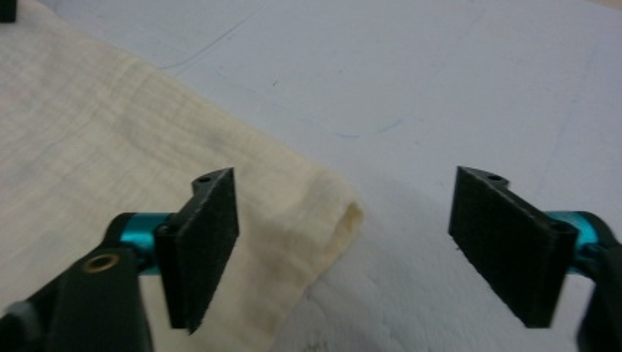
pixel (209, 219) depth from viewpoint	8 cm.
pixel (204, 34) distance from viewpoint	22 cm.
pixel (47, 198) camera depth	15 cm.
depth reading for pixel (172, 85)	17 cm.
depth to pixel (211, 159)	15 cm.
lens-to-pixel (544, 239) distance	7 cm.
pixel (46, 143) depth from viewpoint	17 cm.
